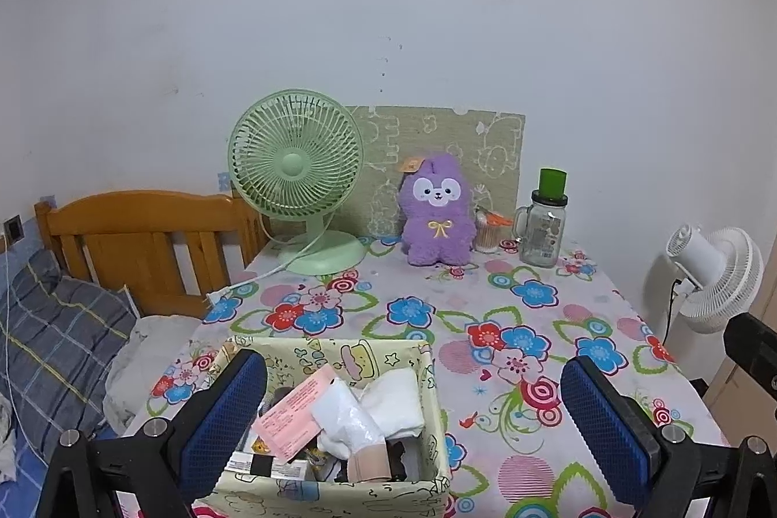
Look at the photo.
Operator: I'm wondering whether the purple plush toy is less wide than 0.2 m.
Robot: Yep
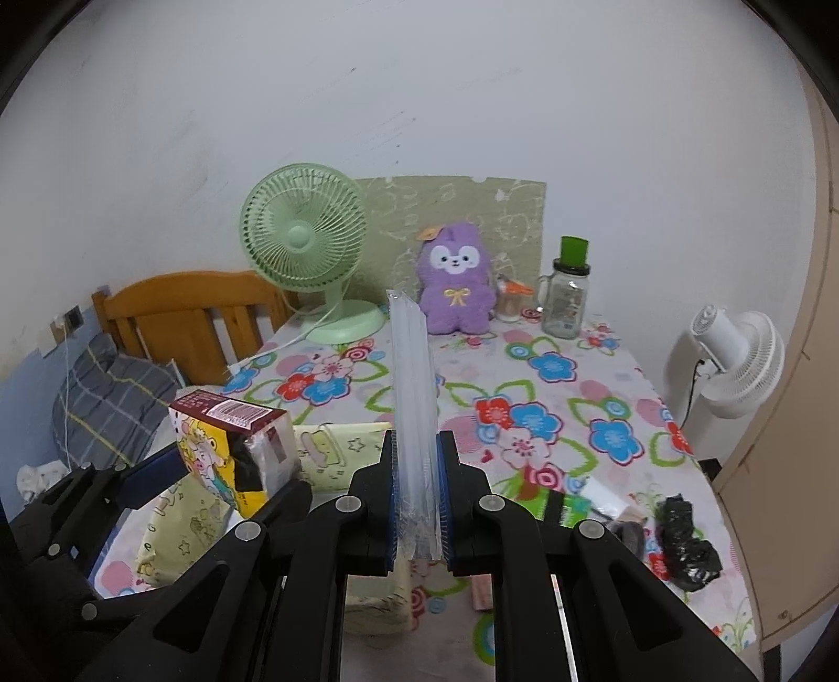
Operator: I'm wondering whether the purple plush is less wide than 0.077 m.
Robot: Nope
